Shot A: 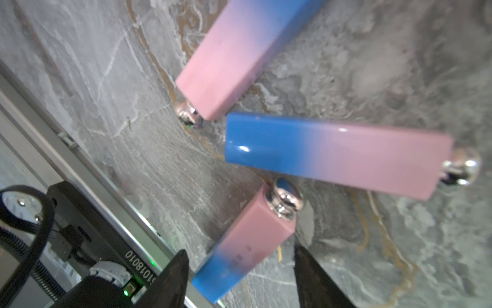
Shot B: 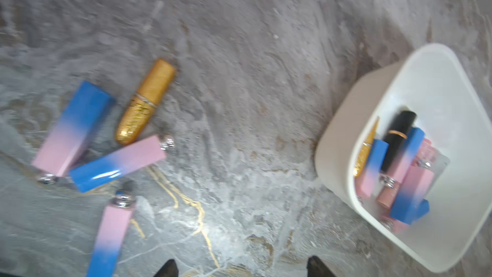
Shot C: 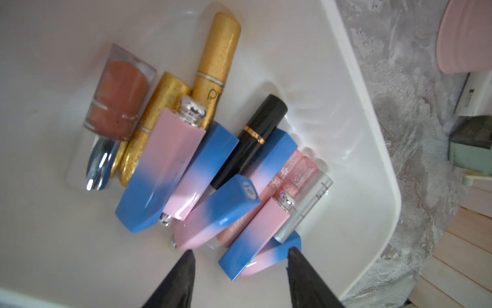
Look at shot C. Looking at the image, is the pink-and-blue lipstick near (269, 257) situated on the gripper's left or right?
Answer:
The answer is right.
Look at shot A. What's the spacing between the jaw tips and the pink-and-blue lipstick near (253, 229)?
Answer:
Estimated at 29 millimetres.
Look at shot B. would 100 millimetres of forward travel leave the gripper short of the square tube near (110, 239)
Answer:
no
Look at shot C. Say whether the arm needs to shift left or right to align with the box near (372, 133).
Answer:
That's right.
